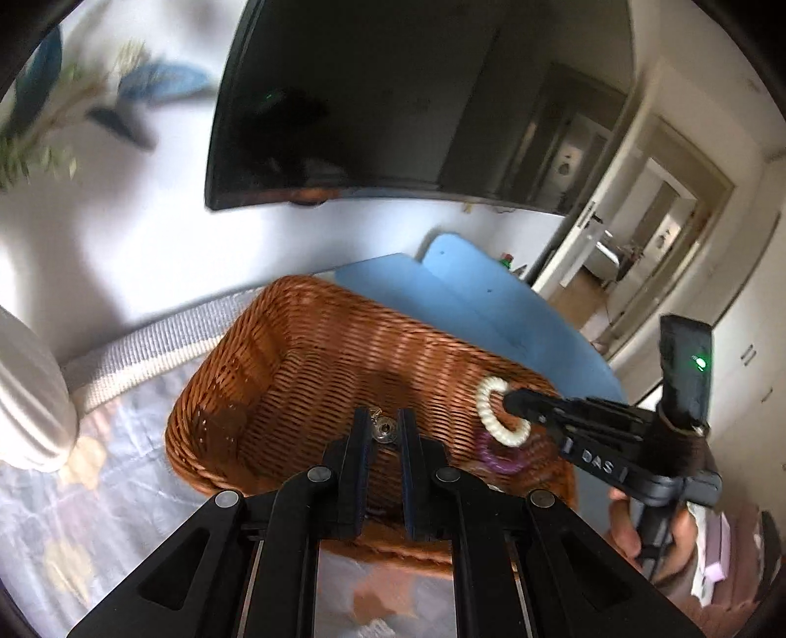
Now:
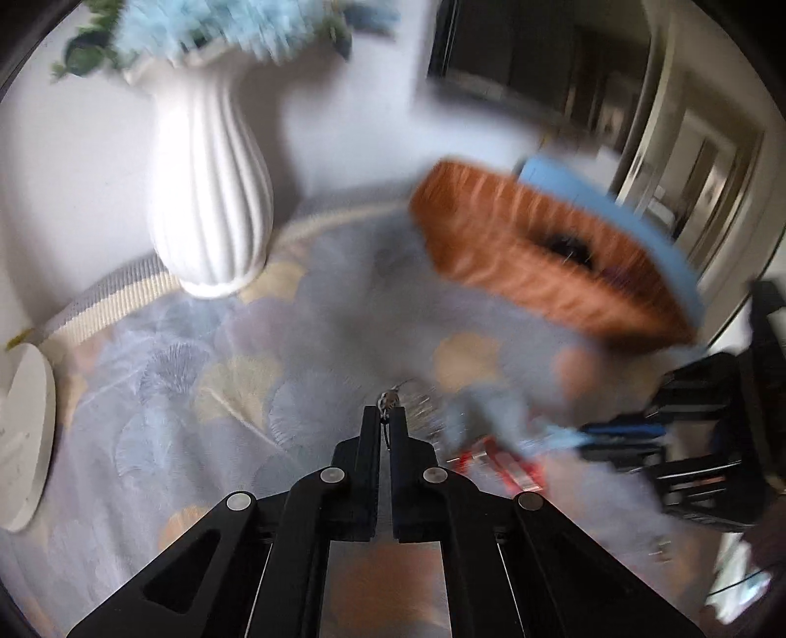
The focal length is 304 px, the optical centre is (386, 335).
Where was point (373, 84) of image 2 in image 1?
[192, 172]
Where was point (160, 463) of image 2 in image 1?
out of view
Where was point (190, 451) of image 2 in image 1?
out of view
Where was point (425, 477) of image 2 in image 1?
on the gripper
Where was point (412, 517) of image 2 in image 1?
on the gripper
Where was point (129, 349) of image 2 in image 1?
out of view
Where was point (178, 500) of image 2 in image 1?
out of view
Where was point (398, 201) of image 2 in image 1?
[225, 331]
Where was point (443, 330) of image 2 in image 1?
hidden
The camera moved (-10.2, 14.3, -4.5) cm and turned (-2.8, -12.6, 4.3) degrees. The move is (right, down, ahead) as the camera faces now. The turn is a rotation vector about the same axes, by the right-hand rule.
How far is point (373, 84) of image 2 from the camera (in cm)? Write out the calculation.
In image 1: (192, 172)
Lens distortion: too large to triangulate
Depth by eye ≈ 23.9 cm
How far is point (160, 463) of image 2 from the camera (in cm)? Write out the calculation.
In image 1: out of view, so can't triangulate
Depth by eye ≈ 11.8 cm
